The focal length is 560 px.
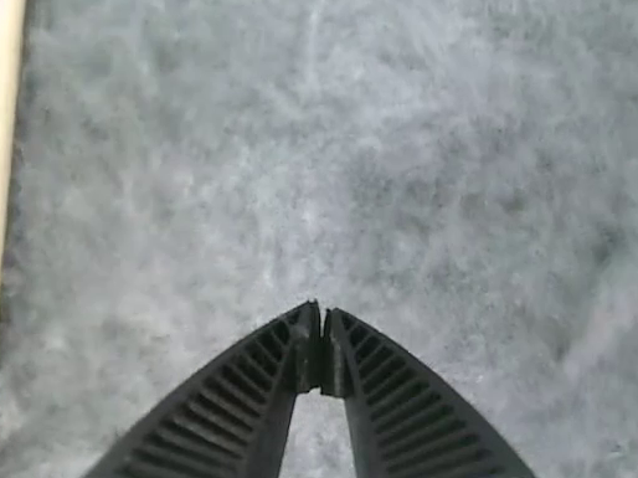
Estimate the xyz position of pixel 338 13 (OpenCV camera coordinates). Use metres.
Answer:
(0.005, -0.054, 0.134)

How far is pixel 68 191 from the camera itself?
0.150 meters

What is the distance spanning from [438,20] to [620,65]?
4.3 centimetres

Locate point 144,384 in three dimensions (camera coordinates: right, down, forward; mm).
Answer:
(-45, 38, 151)

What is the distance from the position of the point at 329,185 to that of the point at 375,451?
0.069m

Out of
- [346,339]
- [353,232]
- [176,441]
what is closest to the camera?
[176,441]

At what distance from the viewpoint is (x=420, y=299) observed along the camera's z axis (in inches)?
5.35

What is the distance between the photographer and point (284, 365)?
0.108m

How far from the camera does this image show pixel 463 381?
135 mm

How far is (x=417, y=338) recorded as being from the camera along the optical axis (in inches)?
5.38

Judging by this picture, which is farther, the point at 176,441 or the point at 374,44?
the point at 374,44

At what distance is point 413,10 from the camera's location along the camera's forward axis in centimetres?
13.1

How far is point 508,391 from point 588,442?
0.071ft

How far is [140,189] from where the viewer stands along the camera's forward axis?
0.481 feet

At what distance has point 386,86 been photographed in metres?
0.134

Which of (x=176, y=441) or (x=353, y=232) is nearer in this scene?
(x=176, y=441)

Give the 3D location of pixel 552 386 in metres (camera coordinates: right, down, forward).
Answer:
(0.056, 0.035, 0.130)

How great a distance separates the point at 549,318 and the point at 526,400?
0.021m

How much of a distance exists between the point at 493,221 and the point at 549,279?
0.019 meters

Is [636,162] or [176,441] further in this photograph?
[636,162]

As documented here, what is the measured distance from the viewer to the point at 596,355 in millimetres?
128

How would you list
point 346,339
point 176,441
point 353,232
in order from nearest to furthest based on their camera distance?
point 176,441 < point 346,339 < point 353,232

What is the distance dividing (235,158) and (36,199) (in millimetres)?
54
